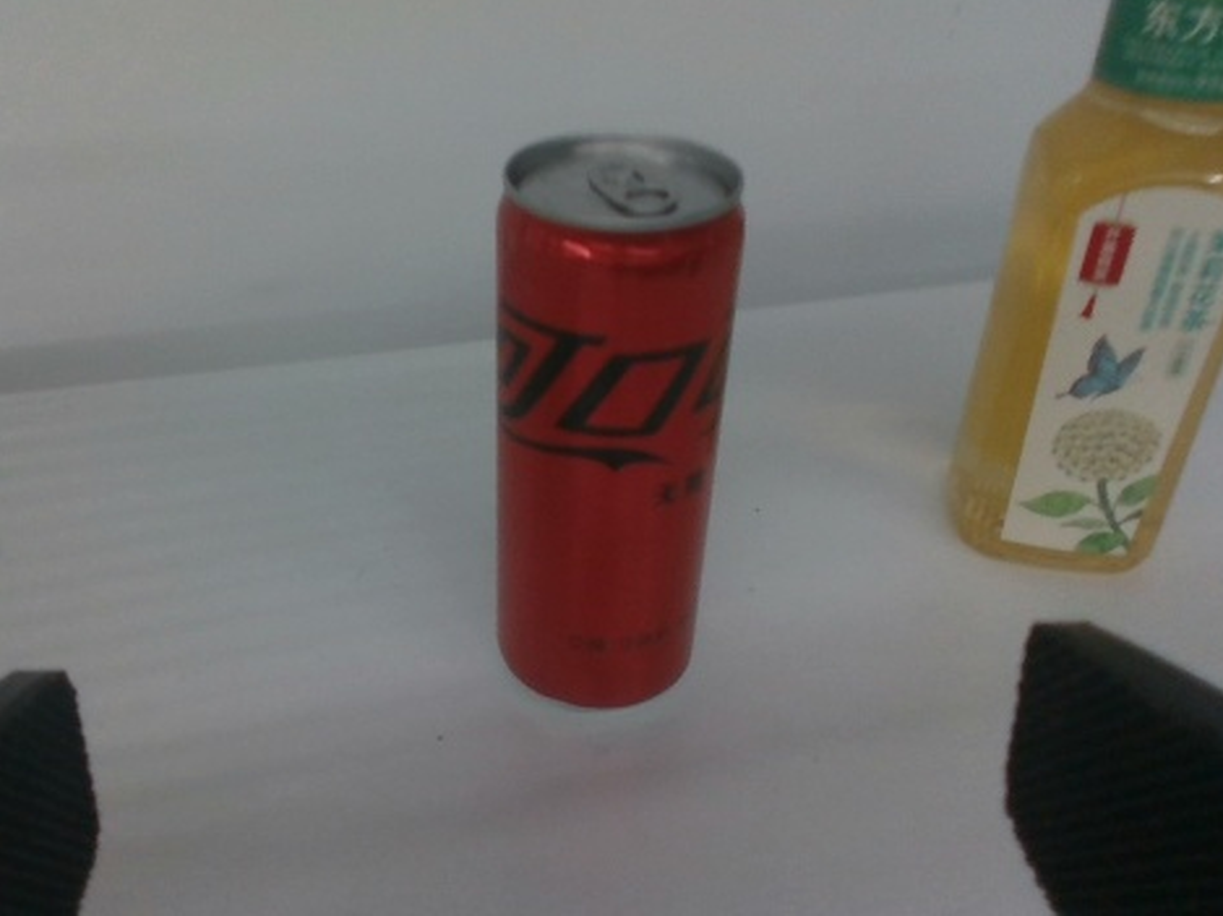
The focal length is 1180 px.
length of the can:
152 millimeters.
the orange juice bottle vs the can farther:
The orange juice bottle.
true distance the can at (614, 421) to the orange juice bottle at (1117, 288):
152 millimeters.
